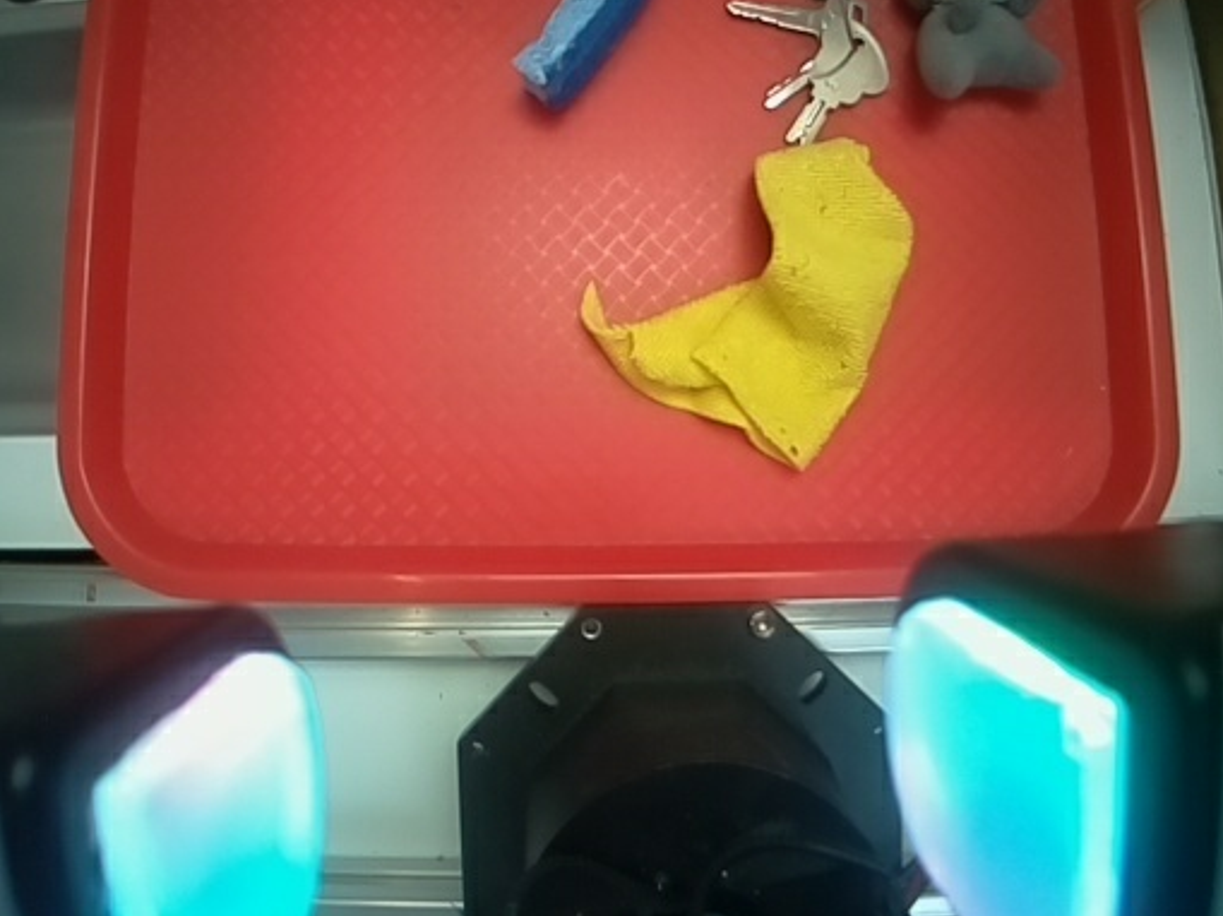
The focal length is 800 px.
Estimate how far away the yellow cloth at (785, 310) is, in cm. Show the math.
Physical span ≈ 10.8 cm
Opposite edges: (660, 403), (910, 219)
Span in pixels = √((910 - 660)² + (403 - 219)²) = 310 px
Depth = focal length × physical span / span in pixels = 800 × 10.8 / 310 = 27.9 cm
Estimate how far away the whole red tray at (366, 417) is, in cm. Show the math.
Physical span ≈ 41.1 cm
Opposite edges: (70, 209), (1156, 209)
Span in pixels = 1156 - 70 = 1086 px
Depth = focal length × physical span / span in pixels = 800 × 41.1 / 1086 = 30.3 cm
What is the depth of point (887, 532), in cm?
29.2
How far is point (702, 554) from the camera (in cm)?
28.6
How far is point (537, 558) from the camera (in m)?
0.28
